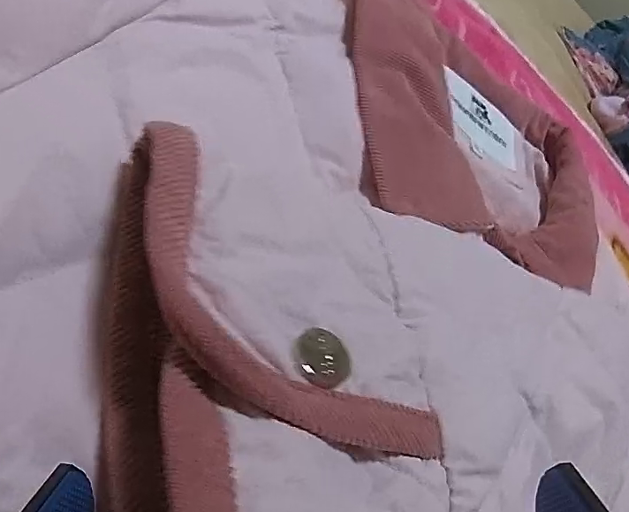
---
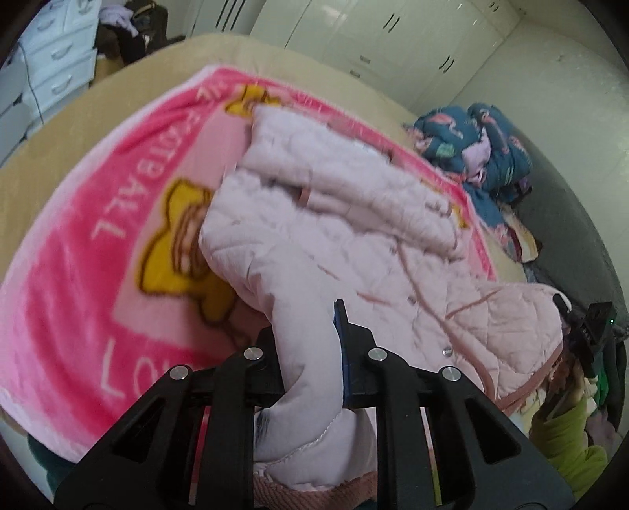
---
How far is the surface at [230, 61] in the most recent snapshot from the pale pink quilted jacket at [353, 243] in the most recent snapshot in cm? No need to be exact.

about 83 cm

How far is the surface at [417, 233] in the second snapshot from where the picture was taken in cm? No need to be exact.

about 41 cm

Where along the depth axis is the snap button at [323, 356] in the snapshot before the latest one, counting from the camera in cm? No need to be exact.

about 12 cm

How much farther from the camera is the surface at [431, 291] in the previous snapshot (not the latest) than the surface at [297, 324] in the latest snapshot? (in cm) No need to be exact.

8 cm

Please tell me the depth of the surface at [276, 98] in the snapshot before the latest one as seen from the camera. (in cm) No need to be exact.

about 20 cm

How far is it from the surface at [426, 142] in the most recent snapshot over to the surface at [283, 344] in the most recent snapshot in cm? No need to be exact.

about 111 cm

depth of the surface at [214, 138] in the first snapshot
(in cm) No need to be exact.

about 18 cm

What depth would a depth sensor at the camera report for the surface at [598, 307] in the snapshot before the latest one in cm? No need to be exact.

about 26 cm

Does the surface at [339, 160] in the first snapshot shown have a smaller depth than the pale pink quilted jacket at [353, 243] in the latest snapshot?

yes

